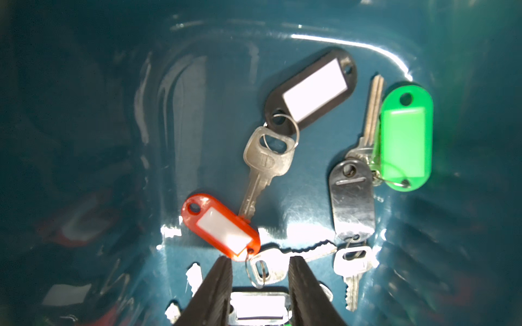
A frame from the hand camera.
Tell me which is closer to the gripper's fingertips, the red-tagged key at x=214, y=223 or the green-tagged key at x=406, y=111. red-tagged key
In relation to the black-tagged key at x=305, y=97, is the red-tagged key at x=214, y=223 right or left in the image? left
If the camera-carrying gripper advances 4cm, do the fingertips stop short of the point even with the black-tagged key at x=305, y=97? no
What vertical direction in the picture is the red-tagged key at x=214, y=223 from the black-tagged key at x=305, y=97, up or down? down
